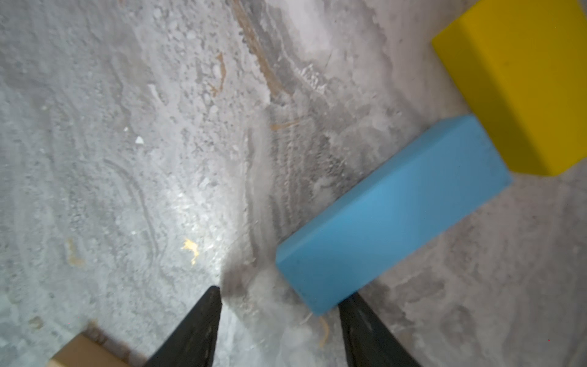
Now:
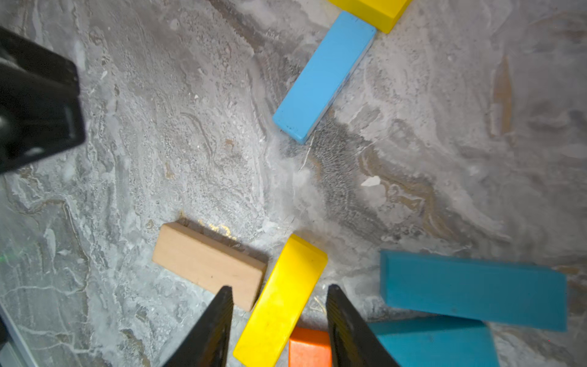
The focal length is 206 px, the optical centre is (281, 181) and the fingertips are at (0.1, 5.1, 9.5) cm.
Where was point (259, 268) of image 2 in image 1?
out of view
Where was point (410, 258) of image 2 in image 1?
out of view
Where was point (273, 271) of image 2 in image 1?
out of view
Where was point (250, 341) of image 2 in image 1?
out of view
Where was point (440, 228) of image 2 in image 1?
out of view
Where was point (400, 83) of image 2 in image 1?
[490, 257]
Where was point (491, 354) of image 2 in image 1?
out of view
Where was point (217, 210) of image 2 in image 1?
[155, 337]
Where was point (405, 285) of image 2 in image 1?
out of view
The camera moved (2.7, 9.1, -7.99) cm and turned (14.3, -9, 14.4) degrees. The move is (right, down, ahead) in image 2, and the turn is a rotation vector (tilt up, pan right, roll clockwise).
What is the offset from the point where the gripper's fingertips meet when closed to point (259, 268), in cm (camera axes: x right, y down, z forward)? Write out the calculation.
Same point in image 1: out of view, so can't triangulate
Depth: about 14.8 cm
Right of the camera: about -1.6 cm
Down from the camera: about 5.9 cm
Offset = (right, down, depth) - fingertips = (-1.6, 5.9, 14.8) - (0.1, 5.1, 9.5) = (-1.7, 0.8, 5.3) cm
Between the fingers? no
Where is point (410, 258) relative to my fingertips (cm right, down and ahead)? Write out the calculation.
Same point in image 1: out of view, so can't triangulate
Depth: about 12.8 cm
Right of the camera: about 8.0 cm
Down from the camera: about 4.5 cm
Offset = (right, down, depth) - fingertips = (8.0, 4.5, 12.8) - (0.1, 5.1, 9.5) = (7.9, -0.6, 3.3) cm
Between the fingers? no
